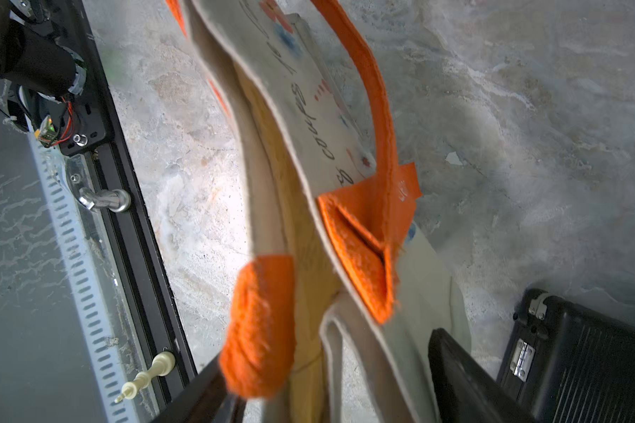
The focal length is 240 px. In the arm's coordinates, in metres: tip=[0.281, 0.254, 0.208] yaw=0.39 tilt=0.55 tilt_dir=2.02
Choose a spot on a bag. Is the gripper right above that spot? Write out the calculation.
Bag: at (344, 275)
Where the gripper would land: (341, 268)
Gap right in the image ≈ 0.004 m
Gap up in the image ≈ 0.030 m (measured in the arm's xy plane; from this camera angle, the point appears below the landing spot)
Image right, in the arm's axes = (cos(yaw), sin(yaw)) = (cos(0.39), sin(0.39)) = (0.925, 0.380)
Image up, in the arm's axes = (-sin(yaw), cos(yaw)) = (-0.380, 0.925)
Move = gap right · image right + gap up · image up = 0.004 · (0.925, 0.380) + 0.030 · (-0.380, 0.925) = (-0.008, 0.029) m
Goal = tip + move = (0.281, 0.254) + (-0.008, 0.029) = (0.273, 0.283) m
Length of the move = √((-0.008)² + 0.029²) = 0.030 m
Lined up (within 0.02 m)? 0.030 ≥ 0.02, so no
